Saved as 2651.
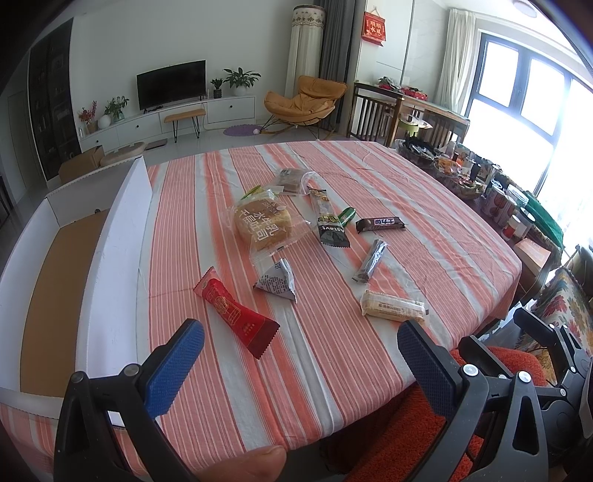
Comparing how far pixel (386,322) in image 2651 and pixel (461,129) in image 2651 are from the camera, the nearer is pixel (386,322) in image 2651.
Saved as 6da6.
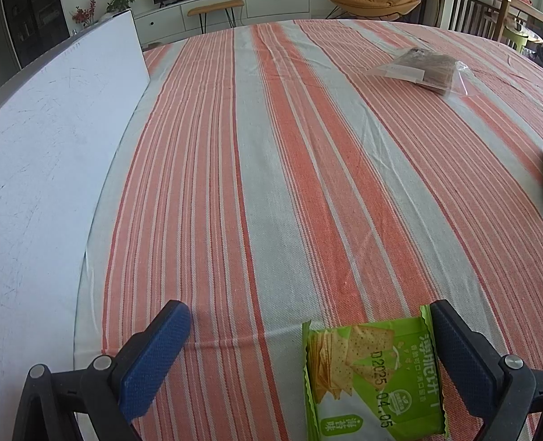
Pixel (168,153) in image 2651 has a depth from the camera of 73.8 in.
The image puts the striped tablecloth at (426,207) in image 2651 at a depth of 19.8 in.
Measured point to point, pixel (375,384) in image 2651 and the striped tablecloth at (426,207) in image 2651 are 17.8 in apart.
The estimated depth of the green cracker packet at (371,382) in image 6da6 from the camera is 3.2 in.
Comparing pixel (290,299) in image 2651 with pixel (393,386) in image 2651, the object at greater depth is pixel (290,299) in image 2651.
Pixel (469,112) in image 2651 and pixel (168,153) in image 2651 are 150.4 in apart.
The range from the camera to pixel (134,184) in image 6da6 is 6.9 in.
